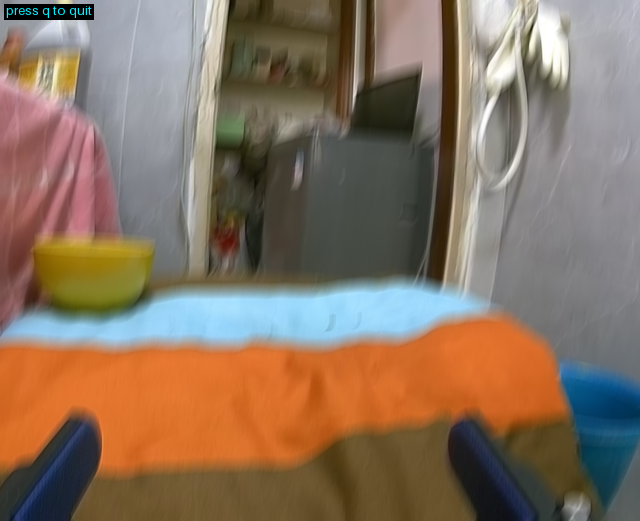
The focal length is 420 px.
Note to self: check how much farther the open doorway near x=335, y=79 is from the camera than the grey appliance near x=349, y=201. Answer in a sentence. Behind the grey appliance near x=349, y=201, at a greater camera distance, sits the open doorway near x=335, y=79, by 32.5 inches.
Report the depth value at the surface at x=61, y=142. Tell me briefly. The surface at x=61, y=142 sits 18.4 inches from the camera.
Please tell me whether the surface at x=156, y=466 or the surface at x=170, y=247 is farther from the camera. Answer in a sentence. In terms of distance to the camera, between the surface at x=156, y=466 and the surface at x=170, y=247 the larger belongs to the surface at x=170, y=247.
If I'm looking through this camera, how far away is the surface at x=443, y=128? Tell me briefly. The depth of the surface at x=443, y=128 is 46.3 inches.
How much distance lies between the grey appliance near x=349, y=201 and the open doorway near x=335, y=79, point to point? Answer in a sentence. The straight-line distance between the grey appliance near x=349, y=201 and the open doorway near x=335, y=79 is 46.2 inches.
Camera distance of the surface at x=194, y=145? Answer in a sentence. From the look of it, the surface at x=194, y=145 is 33.7 inches from the camera.
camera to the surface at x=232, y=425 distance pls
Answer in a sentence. The camera is separated from the surface at x=232, y=425 by 8.5 inches.
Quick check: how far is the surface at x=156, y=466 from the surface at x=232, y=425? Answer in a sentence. The distance separating the surface at x=156, y=466 and the surface at x=232, y=425 is roughly 2.1 inches.
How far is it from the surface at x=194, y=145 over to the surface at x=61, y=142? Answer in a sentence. Measured point to point, the surface at x=194, y=145 and the surface at x=61, y=142 are 16.0 inches apart.
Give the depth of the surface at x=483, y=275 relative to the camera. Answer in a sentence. The distance from the camera to the surface at x=483, y=275 is 45.0 inches.
